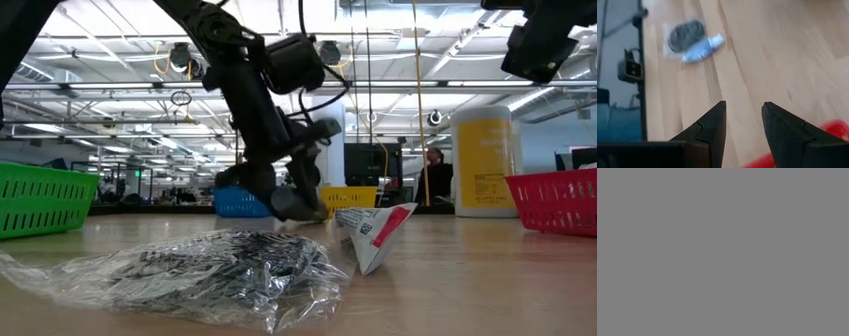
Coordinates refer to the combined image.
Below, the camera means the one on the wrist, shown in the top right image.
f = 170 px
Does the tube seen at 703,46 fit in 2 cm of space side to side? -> Nope.
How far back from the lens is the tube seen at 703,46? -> The depth is 0.322 m.
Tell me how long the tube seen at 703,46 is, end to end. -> It comes to about 0.090 m.
